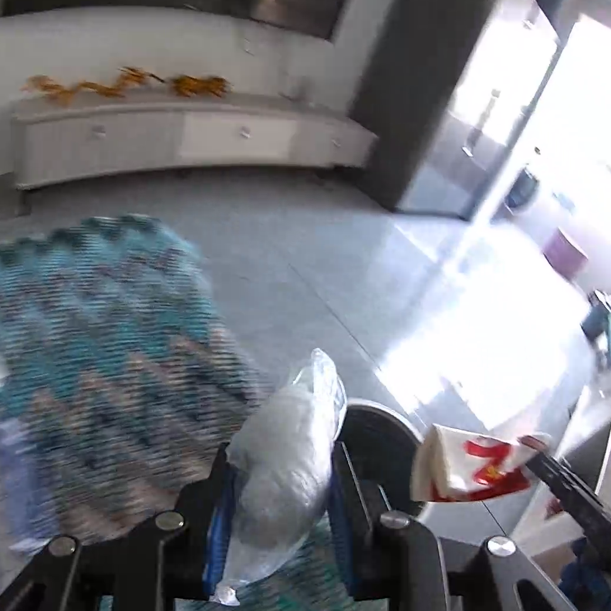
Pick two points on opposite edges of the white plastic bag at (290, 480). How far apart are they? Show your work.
Actual size ≈ 2.6 cm
Edges: (237, 469), (328, 488)
Size in pixels = √((328 − 237)² + (488 − 469)²) = 93 px
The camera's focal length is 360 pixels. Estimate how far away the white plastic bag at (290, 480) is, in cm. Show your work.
Distance = focal length × actual size ÷ size in pixels = 360 × 2.6 ÷ 93 = 10.1 cm
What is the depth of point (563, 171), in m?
2.48
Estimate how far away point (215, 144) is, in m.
1.32
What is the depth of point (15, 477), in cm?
19.2
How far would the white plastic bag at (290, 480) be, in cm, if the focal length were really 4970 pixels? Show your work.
Distance = focal length × actual size ÷ size in pixels = 4970 × 2.6 ÷ 93 = 138.9 cm
